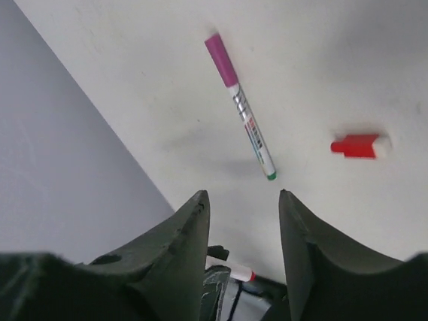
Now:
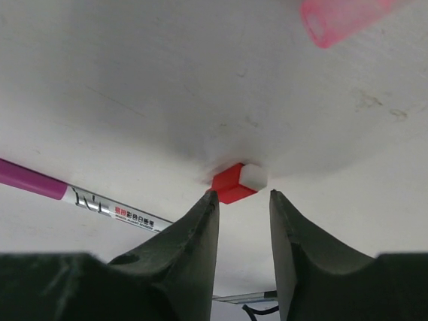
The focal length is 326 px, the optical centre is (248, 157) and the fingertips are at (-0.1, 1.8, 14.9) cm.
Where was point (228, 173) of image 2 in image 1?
[362, 138]
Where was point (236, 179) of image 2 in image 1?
[369, 142]
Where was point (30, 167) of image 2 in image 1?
[229, 53]
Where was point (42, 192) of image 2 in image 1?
[223, 74]
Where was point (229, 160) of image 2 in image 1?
[375, 128]
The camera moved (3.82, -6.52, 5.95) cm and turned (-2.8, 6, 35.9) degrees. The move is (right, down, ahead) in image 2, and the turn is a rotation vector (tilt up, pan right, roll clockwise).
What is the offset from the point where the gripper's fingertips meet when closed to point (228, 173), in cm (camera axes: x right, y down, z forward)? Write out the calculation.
Match in image 1: (362, 138)
Lens distortion: small
With the camera's turn undone = (362, 138) rotated by (2.8, -6, -35.9) degrees = (291, 72)
Disparity in y = 72 - 173 = -101 px
Pixels from centre = 72 - 157 = -85 px
Depth = (focal length · move down - pixels from centre · move ahead) / disparity = (326 · (-6.52) - (-85) · 5.95) / (-101) = (-2125.52 - (-505.75)) / (-101) = -1619.77 / (-101) = 16.0 cm
Right of the camera = (x - centre x) · depth / focal length = (228 - 248) · 16.0 / 326 = -1.0 cm
Down from the camera = (y - centre y) · depth / focal length = (173 - 157) · 16.0 / 326 = 0.8 cm
Offset = (right, down, depth) - fingertips = (-1.0, 0.8, 16.0) - (-0.1, 1.8, 14.9) = (-0.9, -1.0, 1.1) cm
Is that point where the fingertips would close? maybe
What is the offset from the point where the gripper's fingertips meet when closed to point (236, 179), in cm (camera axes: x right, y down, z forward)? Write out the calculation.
Match in image 1: (369, 142)
Lens distortion: small
With the camera's turn undone = (369, 142) rotated by (2.8, -6, -35.9) degrees = (299, 71)
Disparity in y = 71 - 179 = -108 px
Pixels from centre = 71 - 157 = -86 px
Depth = (focal length · move down - pixels from centre · move ahead) / disparity = (326 · (-6.52) - (-86) · 5.95) / (-108) = (-2125.52 - (-511.7)) / (-108) = -1613.82 / (-108) = 14.9 cm
Right of the camera = (x - centre x) · depth / focal length = (236 - 248) · 14.9 / 326 = -0.5 cm
Down from the camera = (y - centre y) · depth / focal length = (179 - 157) · 14.9 / 326 = 1.0 cm
Offset = (right, down, depth) - fingertips = (-0.5, 1.0, 14.9) - (-0.1, 1.8, 14.9) = (-0.4, -0.8, 0.0) cm
Is that point where the fingertips would close? maybe
